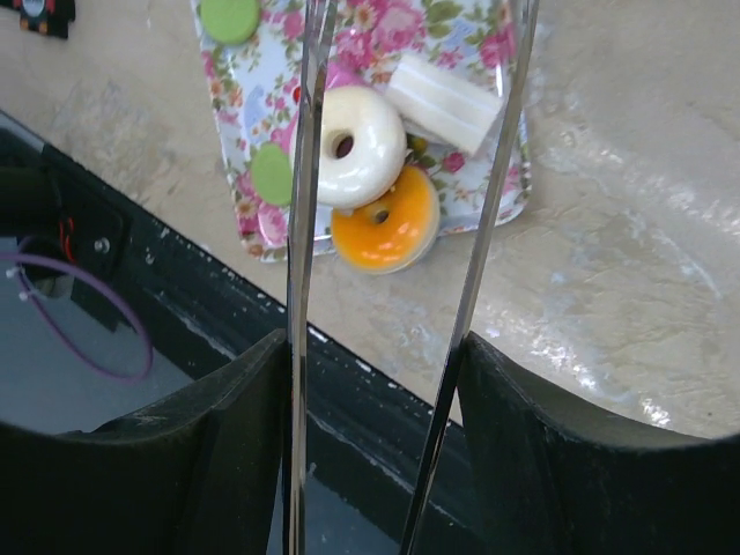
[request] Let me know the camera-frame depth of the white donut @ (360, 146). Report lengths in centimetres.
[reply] Maybe 24.3 cm.
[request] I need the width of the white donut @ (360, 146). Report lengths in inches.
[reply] 1.9 in or so.
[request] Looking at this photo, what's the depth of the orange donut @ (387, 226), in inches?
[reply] I'd estimate 10.4 in.
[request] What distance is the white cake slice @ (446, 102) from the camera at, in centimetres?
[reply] Roughly 25.1 cm from the viewpoint.
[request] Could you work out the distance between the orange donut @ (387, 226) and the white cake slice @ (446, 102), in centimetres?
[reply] Straight line: 7.6 cm.
